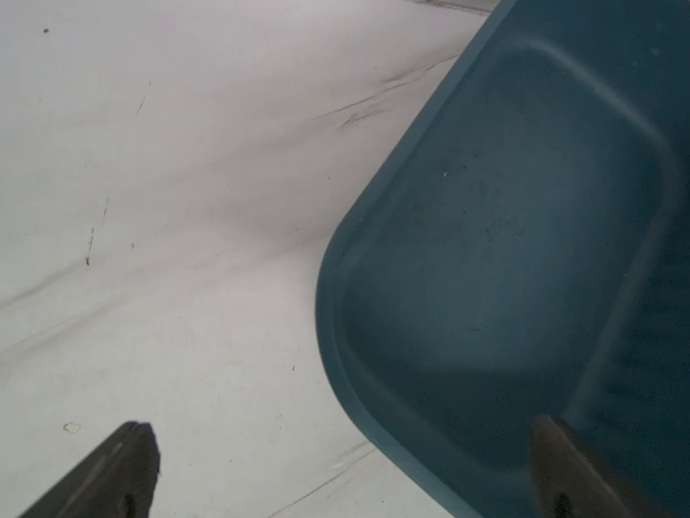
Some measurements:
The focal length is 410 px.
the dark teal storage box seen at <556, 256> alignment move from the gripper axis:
Right by 12.7 cm, then down by 3.9 cm.
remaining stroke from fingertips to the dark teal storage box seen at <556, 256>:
12.6 cm.
